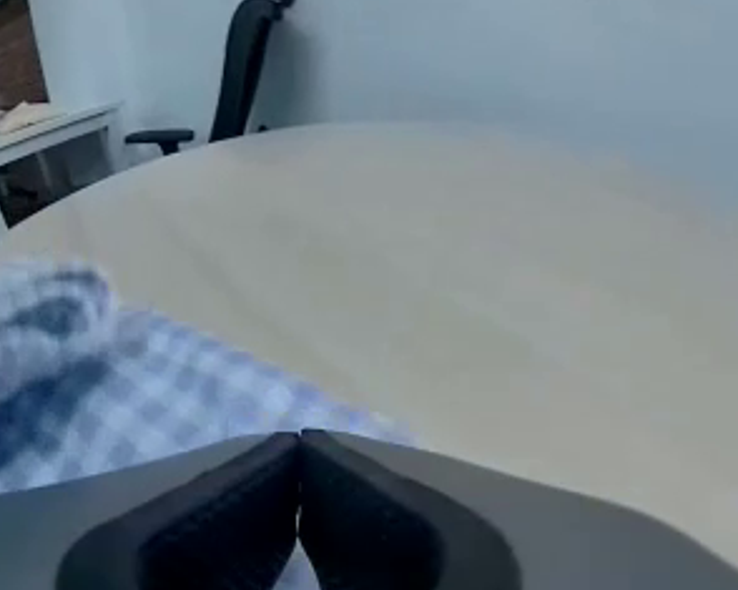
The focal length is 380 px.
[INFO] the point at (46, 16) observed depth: 0.92 m
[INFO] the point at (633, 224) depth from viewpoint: 0.34 m
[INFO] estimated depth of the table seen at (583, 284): 0.26 m
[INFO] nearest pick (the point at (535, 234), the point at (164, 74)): the point at (535, 234)
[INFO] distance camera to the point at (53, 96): 1.15 m
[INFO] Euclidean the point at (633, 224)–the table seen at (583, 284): 0.14 m
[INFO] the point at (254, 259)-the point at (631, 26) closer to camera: the point at (254, 259)
